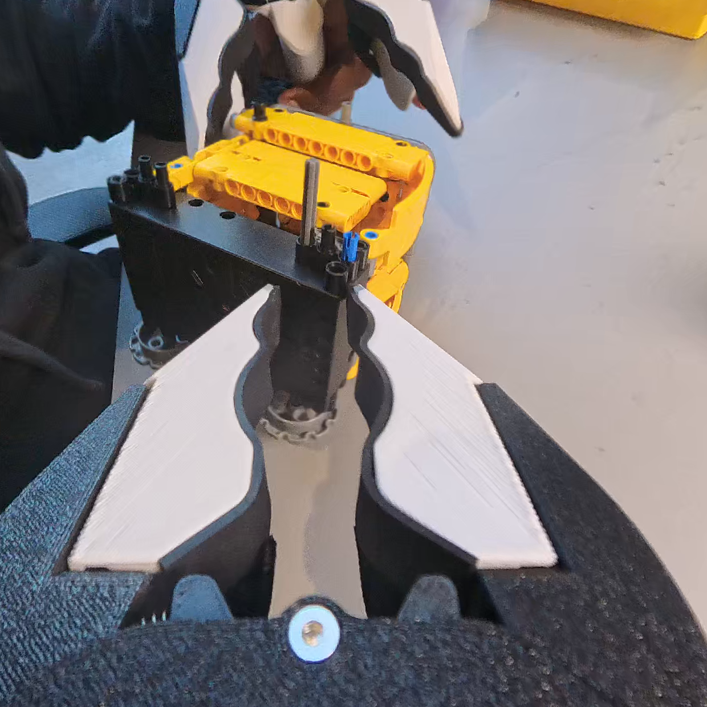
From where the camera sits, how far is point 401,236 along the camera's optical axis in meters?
0.177

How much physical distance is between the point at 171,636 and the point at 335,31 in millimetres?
300

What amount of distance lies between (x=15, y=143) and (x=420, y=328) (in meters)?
0.379

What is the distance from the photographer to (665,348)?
232 mm

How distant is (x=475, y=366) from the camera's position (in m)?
0.242

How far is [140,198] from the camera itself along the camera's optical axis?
166 mm

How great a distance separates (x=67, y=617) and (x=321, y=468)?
0.569ft

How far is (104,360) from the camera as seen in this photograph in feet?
0.904

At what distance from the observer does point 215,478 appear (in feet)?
0.241

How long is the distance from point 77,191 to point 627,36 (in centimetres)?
53.8

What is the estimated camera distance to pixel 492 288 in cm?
26.4

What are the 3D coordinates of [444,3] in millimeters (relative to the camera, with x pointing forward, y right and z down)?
(438, 86, -338)

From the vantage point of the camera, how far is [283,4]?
0.230 metres

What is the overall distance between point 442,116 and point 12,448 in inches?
10.52

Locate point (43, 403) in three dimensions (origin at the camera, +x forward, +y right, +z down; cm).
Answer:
(24.2, -17.2, 2.8)

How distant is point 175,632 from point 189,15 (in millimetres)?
265

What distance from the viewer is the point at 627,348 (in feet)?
0.772

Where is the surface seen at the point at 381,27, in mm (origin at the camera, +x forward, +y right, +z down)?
(217, 13, -157)
